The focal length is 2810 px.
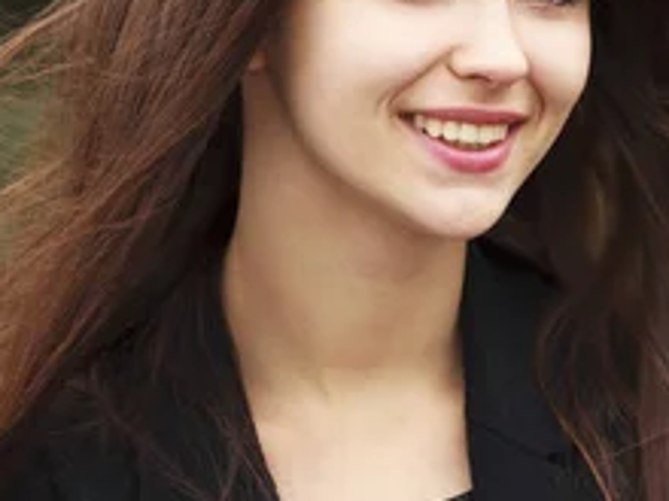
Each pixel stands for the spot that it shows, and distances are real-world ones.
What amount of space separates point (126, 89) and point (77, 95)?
0.10 metres

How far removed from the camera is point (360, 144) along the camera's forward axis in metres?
2.46

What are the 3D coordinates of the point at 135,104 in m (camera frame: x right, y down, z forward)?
(-0.18, -0.13, 2.56)

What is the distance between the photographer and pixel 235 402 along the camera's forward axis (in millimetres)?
2609

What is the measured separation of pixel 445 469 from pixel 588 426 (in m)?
0.14

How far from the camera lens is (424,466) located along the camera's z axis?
2.60 meters

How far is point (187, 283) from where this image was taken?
2.69m

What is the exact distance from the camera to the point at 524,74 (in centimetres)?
243

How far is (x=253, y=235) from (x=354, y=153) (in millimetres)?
211

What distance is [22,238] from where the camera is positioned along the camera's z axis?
2693 millimetres

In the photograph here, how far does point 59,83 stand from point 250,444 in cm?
41

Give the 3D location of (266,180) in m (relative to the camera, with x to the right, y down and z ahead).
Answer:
(-0.06, -0.06, 2.61)

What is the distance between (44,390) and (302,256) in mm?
269

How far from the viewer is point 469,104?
2.43 m

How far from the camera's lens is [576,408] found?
2.61 m

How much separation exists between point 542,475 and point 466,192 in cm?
28

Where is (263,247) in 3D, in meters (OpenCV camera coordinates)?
(-0.07, 0.00, 2.63)

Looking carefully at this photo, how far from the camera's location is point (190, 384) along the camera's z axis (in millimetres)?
2623
